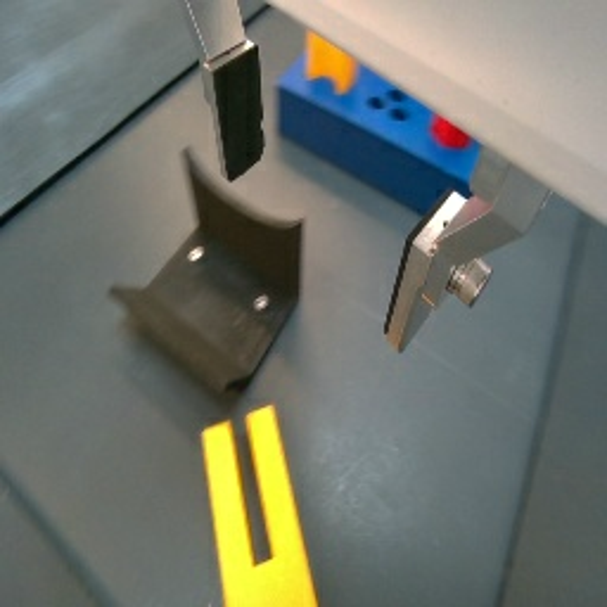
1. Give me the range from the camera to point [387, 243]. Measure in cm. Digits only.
37.5
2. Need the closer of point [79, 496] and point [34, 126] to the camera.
point [79, 496]
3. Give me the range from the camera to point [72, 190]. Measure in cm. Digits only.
40.0
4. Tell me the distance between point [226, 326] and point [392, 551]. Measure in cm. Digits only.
18.2
